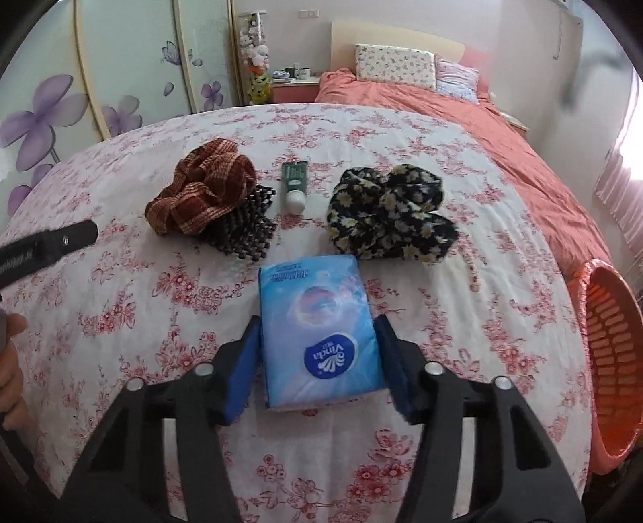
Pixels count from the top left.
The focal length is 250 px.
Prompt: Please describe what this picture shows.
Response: The picture shows a black gripper near a blue packet, a small green tube and several bunched fabric items on a white surface with a red floral pattern, with a bed and an orange-red basket in the background.

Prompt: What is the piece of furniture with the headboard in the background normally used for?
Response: Sleeping or resting

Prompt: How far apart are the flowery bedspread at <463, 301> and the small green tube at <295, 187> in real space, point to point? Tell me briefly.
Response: Around 5.7 in, point to point.

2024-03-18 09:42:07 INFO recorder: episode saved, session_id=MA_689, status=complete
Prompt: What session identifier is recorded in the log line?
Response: The recorded session identifier is MA_689.

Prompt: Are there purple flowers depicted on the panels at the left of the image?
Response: Yes, purple flowers are depicted on the panels.

